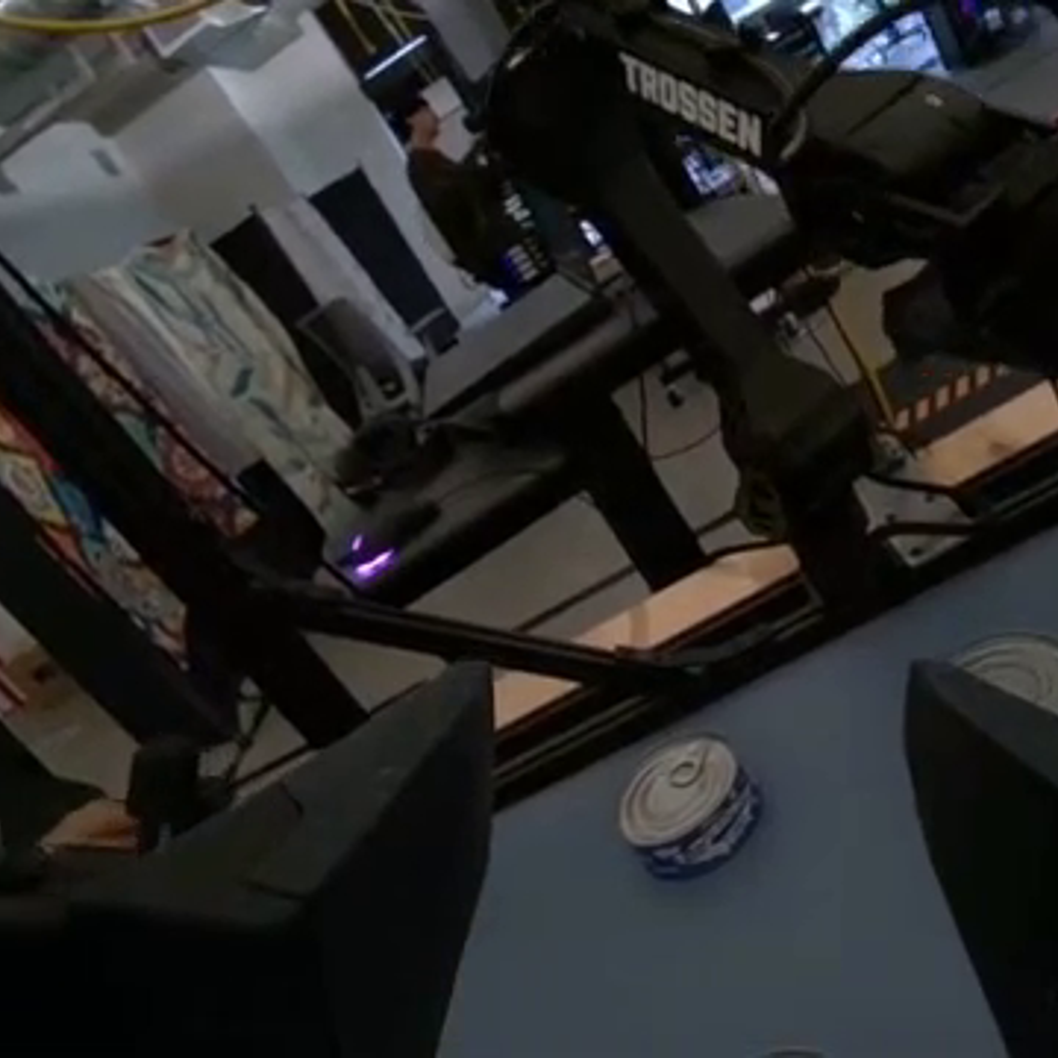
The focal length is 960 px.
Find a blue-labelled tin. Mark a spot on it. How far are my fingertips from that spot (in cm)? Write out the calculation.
Where the fingertips would meet: pixel (707, 698), depth ≈ 10.9 cm
Blue-labelled tin: pixel (695, 794), depth ≈ 54.2 cm
Ahead = object depth − fingertip depth = 54.2 − 10.9 = 43.3 cm
Right of the fingertips ≈ 3.5 cm
Down from the fingertips ≈ 12.9 cm
Distance = √(ahead² + right² + down²) = √(43.3² + 3.5² + 12.9²) = 45.3 cm
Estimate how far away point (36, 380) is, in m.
0.537
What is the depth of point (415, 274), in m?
4.581
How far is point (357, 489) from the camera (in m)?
1.400
